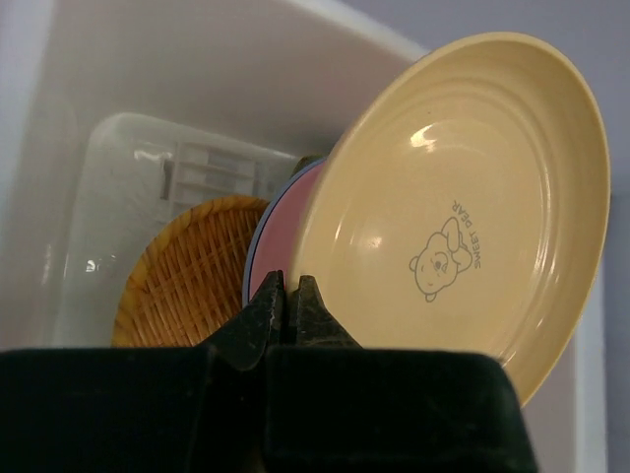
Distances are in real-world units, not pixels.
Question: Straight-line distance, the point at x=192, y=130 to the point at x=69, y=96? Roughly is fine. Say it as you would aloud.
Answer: thirteen centimetres

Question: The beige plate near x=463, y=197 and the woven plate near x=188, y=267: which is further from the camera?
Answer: the woven plate

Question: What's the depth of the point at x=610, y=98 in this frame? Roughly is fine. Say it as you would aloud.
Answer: forty-two centimetres

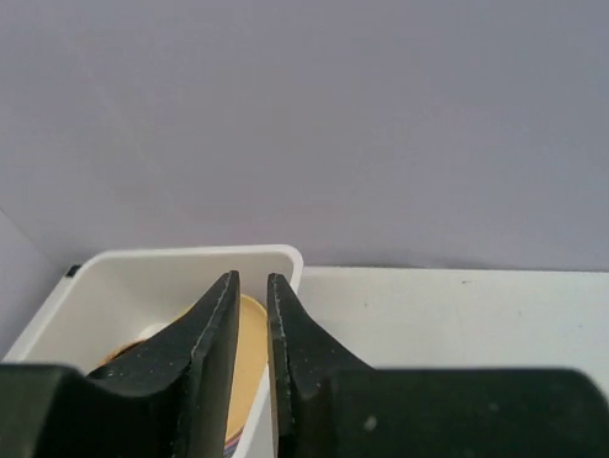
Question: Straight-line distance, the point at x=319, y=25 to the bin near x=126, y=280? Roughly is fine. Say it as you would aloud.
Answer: forty-four centimetres

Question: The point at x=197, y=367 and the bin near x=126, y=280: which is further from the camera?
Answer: the bin near x=126, y=280

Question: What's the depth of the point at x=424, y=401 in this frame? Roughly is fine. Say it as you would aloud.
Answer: three centimetres

